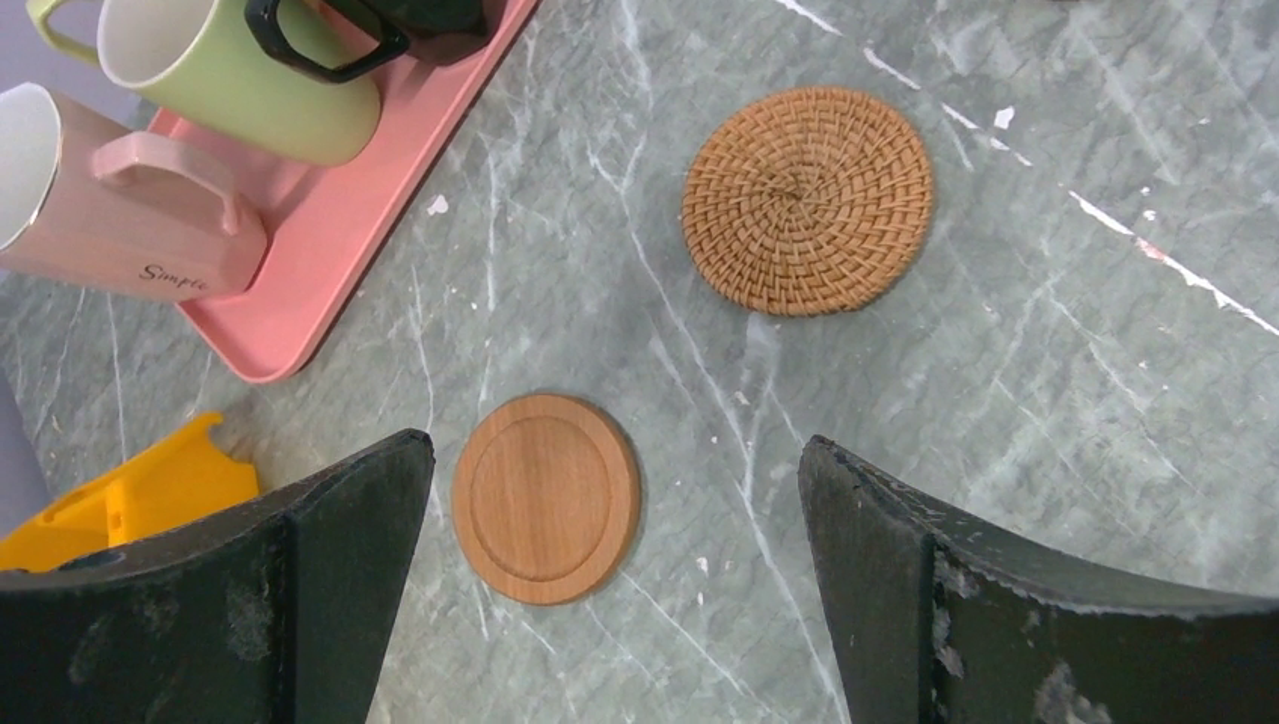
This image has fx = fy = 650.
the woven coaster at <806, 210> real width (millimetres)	98
